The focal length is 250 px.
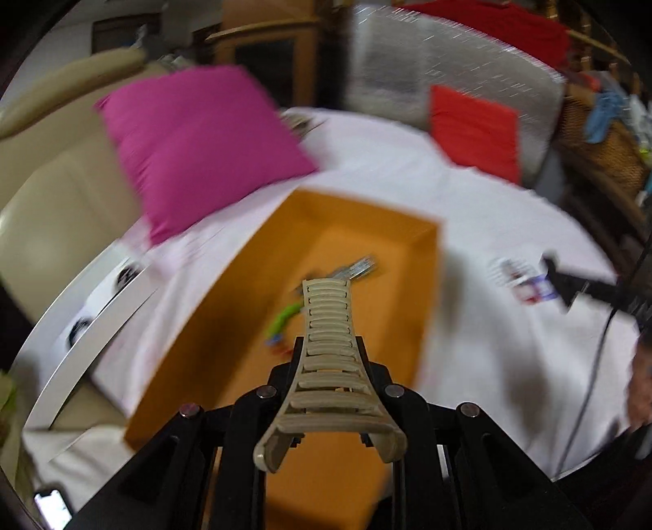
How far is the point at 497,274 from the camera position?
12.66 inches

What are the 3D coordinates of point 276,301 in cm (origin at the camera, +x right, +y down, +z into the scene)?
(-5.5, 2.4, 27.7)

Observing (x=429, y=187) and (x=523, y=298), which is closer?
(x=523, y=298)

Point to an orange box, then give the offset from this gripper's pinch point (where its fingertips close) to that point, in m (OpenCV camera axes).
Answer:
(260, 285), offset (-0.077, -0.028, 0.160)

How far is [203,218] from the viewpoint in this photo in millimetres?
387

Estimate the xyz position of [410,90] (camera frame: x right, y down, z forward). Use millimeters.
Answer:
(357, -797, 785)

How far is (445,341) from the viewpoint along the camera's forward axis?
247 mm

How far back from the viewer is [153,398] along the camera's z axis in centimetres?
16.3

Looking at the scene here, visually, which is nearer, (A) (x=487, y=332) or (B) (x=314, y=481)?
(B) (x=314, y=481)

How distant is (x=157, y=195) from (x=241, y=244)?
0.165 metres

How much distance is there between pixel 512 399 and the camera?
0.200 m

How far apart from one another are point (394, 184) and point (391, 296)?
0.315 meters

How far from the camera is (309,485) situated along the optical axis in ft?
0.533

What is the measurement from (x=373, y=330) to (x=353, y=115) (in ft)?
2.294

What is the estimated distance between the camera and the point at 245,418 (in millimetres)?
64

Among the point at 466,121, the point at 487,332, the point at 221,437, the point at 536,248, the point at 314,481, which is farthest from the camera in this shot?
the point at 466,121

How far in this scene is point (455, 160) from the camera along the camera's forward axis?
72.6 centimetres

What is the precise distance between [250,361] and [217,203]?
0.942 feet
